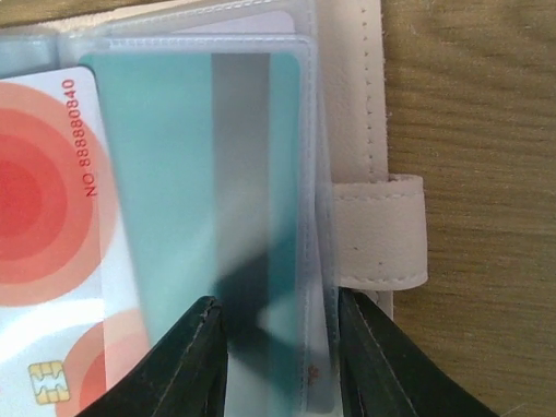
1. To push the red-marked card located at <28, 238> toward the teal credit card located at <203, 132>, should I put my hand on the left or right side of the red-marked card located at <28, 238>, as seen from the camera?
A. left B. right
A
2. If the red-marked card located at <28, 238> were nudged slightly to the right from the camera's view, would the red-marked card located at <28, 238> and the teal credit card located at <203, 132> end up further apart or closer together?
A. further apart B. closer together
B
